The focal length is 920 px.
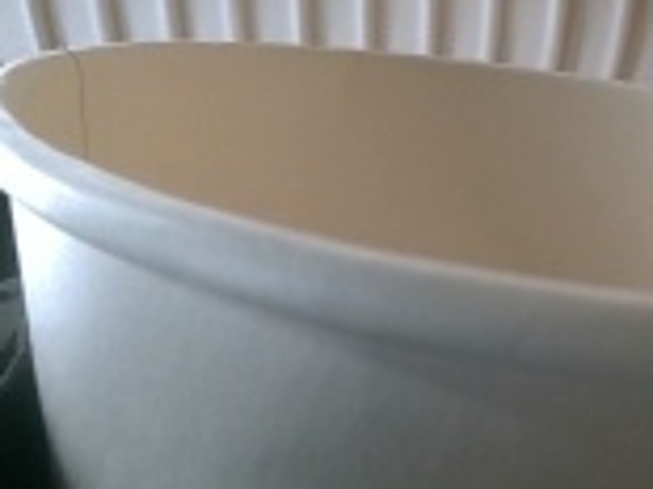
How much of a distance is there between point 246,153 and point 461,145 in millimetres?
33

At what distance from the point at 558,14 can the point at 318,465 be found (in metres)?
0.163

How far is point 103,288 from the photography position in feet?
0.179

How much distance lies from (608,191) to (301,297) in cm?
8.8

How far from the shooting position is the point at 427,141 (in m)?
0.131

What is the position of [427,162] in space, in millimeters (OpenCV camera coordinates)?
(15, -12, 131)

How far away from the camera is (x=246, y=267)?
4.6 centimetres

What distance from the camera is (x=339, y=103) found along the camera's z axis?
0.126m

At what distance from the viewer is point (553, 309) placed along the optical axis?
0.043 m

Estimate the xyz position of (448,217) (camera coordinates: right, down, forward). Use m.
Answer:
(0.018, -0.004, 0.133)

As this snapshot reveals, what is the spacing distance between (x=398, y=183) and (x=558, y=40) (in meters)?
0.084

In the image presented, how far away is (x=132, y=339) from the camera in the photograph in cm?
5.4

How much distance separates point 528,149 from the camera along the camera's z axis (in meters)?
0.129

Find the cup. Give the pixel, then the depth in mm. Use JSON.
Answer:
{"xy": [524, 389], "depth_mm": 44}

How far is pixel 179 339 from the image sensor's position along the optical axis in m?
0.051
